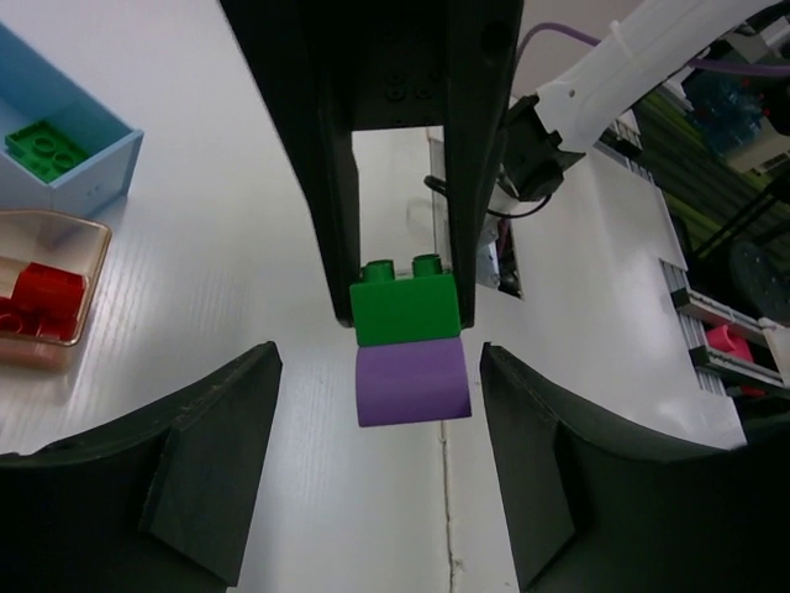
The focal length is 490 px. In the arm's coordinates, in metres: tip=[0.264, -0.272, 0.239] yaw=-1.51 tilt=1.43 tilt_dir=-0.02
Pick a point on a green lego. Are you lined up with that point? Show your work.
Green lego: pixel (404, 309)
Spot straight below the gripper: (377, 357)
Gap right in the image ≈ 0.002 m
Gap up in the image ≈ 0.011 m
Image right, in the arm's axes = (cos(yaw), sin(yaw)) = (cos(-1.51), sin(-1.51)) = (0.061, -0.998)
Image up, in the arm's axes = (-sin(yaw), cos(yaw)) = (0.998, 0.061)
Move = gap right × image right + gap up × image up = 0.002 × (0.061, -0.998) + 0.011 × (0.998, 0.061) = (0.011, -0.001) m
New position = tip + move = (0.264, -0.272) + (0.011, -0.001) = (0.275, -0.273) m
Length of the move = √(0.011² + (-0.001)²) = 0.011 m
Lined up (within 0.02 m)? 0.011 < 0.02, so yes
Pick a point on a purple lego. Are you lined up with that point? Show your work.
Purple lego: pixel (412, 382)
Spot straight below the gripper: (377, 357)
Gap right in the image ≈ 0.004 m
Gap up in the image ≈ -0.011 m
Image right, in the arm's axes = (cos(yaw), sin(yaw)) = (cos(-1.51), sin(-1.51)) = (0.061, -0.998)
Image up, in the arm's axes = (-sin(yaw), cos(yaw)) = (0.998, 0.061)
Move = gap right × image right + gap up × image up = 0.004 × (0.061, -0.998) + (-0.011) × (0.998, 0.061) = (-0.011, -0.005) m
New position = tip + move = (0.264, -0.272) + (-0.011, -0.005) = (0.253, -0.277) m
Length of the move = √((-0.011)² + (-0.005)²) = 0.012 m
Lined up (within 0.02 m)? 0.012 < 0.02, so yes
